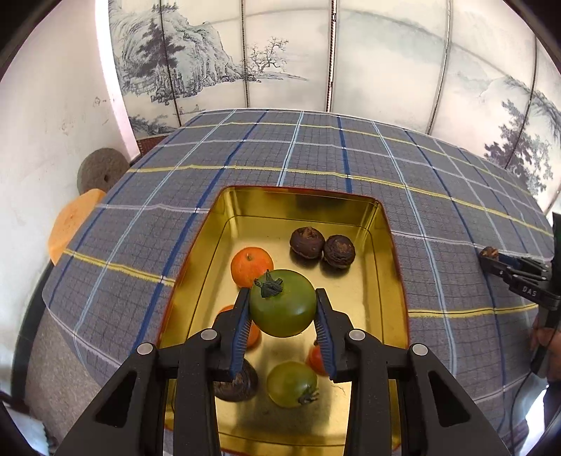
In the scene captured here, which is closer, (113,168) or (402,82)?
(402,82)

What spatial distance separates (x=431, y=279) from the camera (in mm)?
210

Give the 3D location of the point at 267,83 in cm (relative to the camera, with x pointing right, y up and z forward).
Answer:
(-6.6, 75.0, 86.2)

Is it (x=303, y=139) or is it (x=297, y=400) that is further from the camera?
(x=303, y=139)

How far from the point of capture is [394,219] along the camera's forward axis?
0.28 metres

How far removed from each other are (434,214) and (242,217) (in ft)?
0.97

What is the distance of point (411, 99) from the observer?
0.67 meters

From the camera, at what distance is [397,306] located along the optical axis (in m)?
0.15

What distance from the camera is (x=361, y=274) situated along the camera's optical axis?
221 mm

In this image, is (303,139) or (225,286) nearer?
(225,286)

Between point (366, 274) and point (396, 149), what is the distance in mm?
360

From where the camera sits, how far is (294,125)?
486mm

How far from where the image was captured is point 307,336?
0.18 m

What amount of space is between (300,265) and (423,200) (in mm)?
250

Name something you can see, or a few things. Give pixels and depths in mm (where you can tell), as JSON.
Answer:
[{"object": "round stone", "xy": [98, 170]}, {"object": "painted folding screen", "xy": [316, 53], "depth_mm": 661}, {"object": "orange board", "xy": [72, 225]}, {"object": "red toffee tin", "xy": [386, 225], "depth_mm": 201}, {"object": "red fruit", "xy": [316, 358]}, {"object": "green tomato", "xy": [282, 309], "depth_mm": 94}]

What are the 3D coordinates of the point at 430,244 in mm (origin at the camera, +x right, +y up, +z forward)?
(203, -11, 244)

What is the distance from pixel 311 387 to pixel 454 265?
0.801 feet

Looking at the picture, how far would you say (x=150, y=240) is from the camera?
25.2 centimetres
